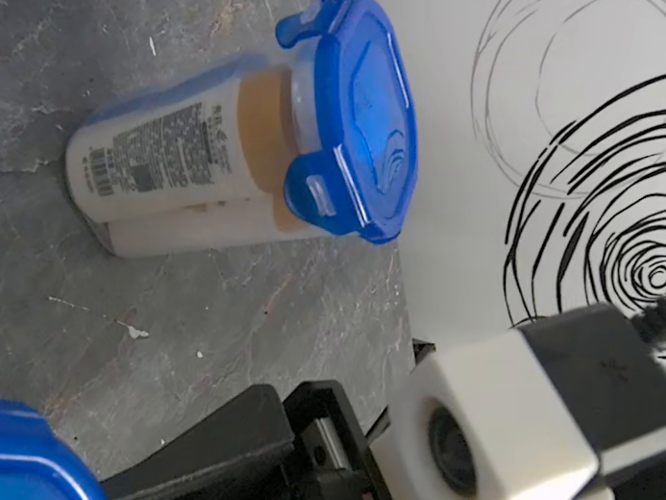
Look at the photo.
For this image, determine the depth of the spot at x=633, y=156.
0.657 m
For this image, determine the depth of the spot at x=619, y=174.
0.665 m
For this image, determine the depth of the spot at x=641, y=454.
0.117 m
For this image, determine the depth of the spot at x=134, y=388.
0.323 m
For this image, determine the depth of the spot at x=230, y=229.
0.282 m
For this image, determine the depth of the spot at x=137, y=497.
0.152 m
Judge whether the spot at x=361, y=112 lies more than 0.1 m away from the camera. True or false?
True
Give me the direct distance from the spot at x=134, y=388 to the spot at x=137, y=497.
0.181 m
